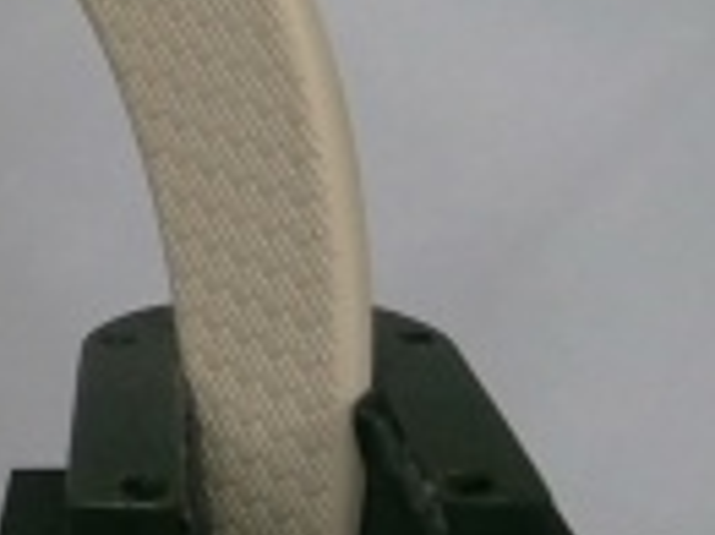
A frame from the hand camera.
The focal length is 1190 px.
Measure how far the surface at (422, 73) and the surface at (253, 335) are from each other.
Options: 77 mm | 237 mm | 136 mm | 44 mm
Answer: 136 mm
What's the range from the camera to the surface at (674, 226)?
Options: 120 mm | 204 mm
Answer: 204 mm
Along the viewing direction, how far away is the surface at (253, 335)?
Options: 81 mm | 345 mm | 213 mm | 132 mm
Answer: 81 mm
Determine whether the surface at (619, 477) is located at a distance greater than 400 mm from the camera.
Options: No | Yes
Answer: No
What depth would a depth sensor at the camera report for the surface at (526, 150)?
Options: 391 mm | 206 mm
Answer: 206 mm
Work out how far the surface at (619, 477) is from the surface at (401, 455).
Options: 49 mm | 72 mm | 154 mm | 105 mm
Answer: 105 mm
